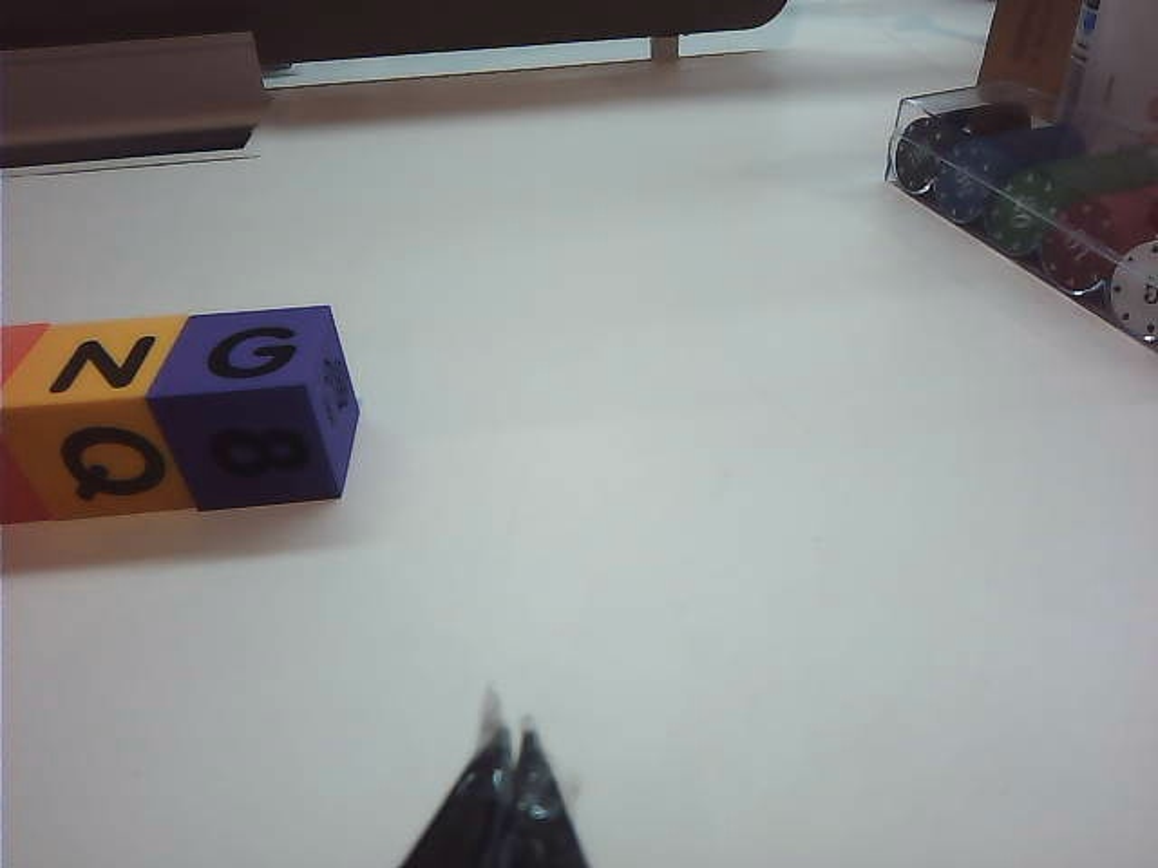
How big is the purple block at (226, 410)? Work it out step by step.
Physical size: about 7.0 cm
Opposite edges: (156, 417), (354, 398)
Size in pixels = sqrt((354 - 156)^2 + (417 - 398)^2) = 199 px
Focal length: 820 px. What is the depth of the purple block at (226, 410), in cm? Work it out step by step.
Depth = focal length * physical size / size in pixels = 820 * 7.0 / 199 = 28.8 cm
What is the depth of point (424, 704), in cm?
23.0
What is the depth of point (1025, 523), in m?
0.274
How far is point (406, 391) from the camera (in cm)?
34.6
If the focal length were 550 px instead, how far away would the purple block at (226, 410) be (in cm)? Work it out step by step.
Depth = focal length * physical size / size in pixels = 550 * 7.0 / 199 = 19.3 cm
